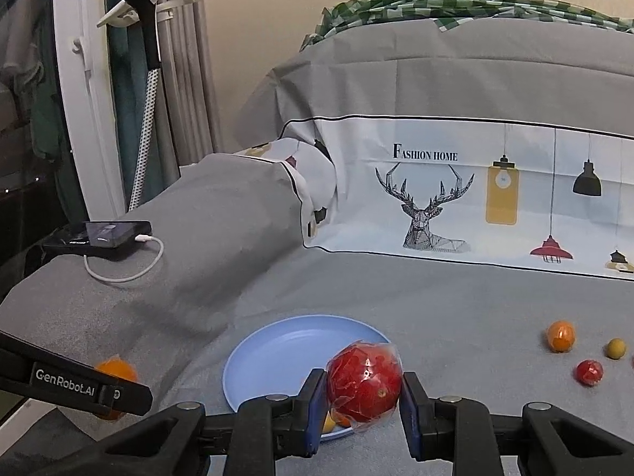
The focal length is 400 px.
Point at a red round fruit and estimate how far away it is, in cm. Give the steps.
Position in the image: (364, 376)
Edges: (363, 422), (365, 342)
Size in pixels = √((365 − 363)² + (422 − 342)²) = 80 px
Real size ≈ 2.8 cm
Depth = focal length × real size / size in pixels = 400 × 2.8 / 80 = 14.0 cm
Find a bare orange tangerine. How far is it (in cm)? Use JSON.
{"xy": [559, 334], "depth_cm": 46.0}
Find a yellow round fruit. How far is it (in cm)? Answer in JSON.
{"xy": [616, 347], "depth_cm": 44.2}
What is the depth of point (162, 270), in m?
0.417
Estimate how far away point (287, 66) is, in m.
0.787
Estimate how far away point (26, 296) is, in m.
0.328
